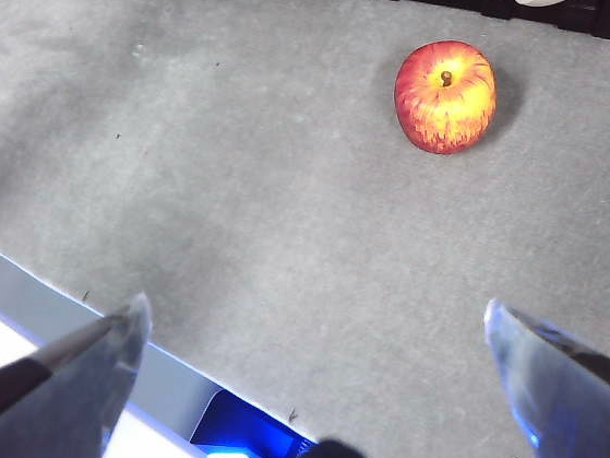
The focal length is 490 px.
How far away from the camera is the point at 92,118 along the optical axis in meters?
0.516

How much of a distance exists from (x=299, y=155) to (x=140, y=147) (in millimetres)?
168

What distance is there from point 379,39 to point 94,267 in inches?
12.80

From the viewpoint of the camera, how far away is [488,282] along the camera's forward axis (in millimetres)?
336

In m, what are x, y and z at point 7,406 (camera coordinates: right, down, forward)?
(-0.047, 0.028, 0.081)

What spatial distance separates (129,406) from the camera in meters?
0.407

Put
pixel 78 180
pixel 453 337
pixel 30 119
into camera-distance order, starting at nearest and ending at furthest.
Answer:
pixel 453 337, pixel 78 180, pixel 30 119

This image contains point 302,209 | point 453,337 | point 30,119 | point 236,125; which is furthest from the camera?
point 30,119

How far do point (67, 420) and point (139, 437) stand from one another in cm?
32.7

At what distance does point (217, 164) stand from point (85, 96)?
0.638 feet

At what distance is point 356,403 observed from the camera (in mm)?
340

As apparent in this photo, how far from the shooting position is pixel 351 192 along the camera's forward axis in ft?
1.284

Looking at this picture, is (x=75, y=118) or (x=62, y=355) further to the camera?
(x=75, y=118)

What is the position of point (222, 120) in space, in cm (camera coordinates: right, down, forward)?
(-7.7, -10.1, 45.9)

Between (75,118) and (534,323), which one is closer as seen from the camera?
(534,323)

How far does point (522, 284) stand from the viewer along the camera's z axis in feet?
1.077

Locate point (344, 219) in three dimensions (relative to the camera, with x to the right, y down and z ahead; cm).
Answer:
(3.1, -0.8, 38.7)

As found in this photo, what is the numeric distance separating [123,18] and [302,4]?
0.216m

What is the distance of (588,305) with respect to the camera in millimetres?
311

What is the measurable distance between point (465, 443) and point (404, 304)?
0.311 feet

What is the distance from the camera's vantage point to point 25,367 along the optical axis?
9.3cm

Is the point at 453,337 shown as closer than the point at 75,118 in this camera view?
Yes

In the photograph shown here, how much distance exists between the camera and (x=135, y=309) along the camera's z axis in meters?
0.124
